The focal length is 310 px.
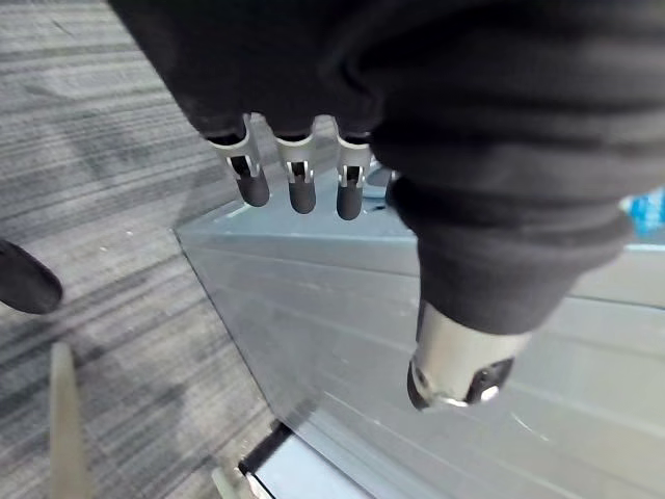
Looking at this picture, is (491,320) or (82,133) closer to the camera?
(491,320)

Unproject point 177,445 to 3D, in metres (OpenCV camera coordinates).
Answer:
(-0.330, 0.378, 0.639)

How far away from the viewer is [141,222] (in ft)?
1.842

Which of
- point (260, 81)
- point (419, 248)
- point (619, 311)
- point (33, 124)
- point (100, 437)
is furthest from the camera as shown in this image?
point (100, 437)

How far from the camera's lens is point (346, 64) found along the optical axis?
55mm

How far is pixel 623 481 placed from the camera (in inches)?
6.23

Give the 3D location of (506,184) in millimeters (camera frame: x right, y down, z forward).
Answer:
(29, -13, 54)

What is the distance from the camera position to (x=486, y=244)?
0.066 meters

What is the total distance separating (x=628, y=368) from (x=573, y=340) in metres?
0.021

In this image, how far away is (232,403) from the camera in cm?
71.1

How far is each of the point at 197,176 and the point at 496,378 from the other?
25.15 inches

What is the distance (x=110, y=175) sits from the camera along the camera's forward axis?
526 mm

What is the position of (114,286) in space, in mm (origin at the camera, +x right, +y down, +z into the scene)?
(-387, 47, 542)

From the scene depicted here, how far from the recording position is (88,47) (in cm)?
49.3

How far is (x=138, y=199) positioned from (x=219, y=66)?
1.953 feet

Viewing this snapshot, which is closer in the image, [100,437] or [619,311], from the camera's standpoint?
[619,311]

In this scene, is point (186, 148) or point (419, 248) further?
point (186, 148)

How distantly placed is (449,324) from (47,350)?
0.637 meters

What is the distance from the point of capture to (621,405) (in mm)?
139

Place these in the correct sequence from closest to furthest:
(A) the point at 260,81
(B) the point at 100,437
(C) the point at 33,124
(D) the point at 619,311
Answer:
(A) the point at 260,81
(D) the point at 619,311
(C) the point at 33,124
(B) the point at 100,437

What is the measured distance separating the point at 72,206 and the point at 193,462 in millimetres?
551

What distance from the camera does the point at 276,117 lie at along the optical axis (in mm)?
80
